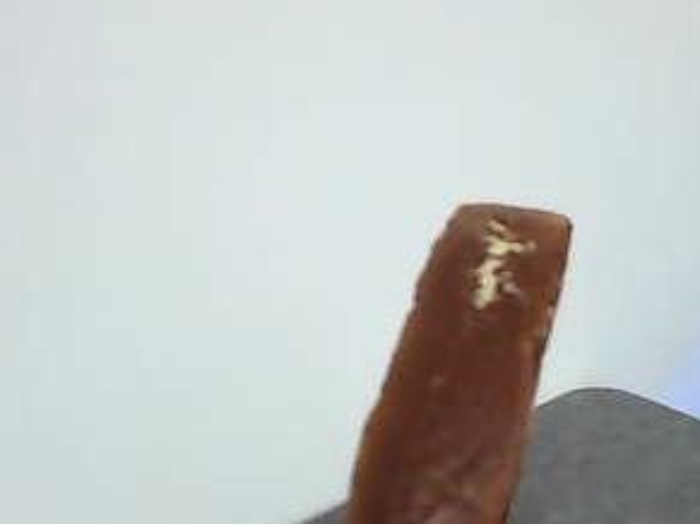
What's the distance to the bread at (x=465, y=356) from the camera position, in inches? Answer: 4.2
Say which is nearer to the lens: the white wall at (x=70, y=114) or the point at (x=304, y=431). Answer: white wall at (x=70, y=114)
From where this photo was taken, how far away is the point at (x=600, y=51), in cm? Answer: 106.6
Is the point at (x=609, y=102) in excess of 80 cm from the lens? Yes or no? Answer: Yes.
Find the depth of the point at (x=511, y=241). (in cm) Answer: 11.7
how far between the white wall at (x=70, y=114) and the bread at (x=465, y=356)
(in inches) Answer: 25.5
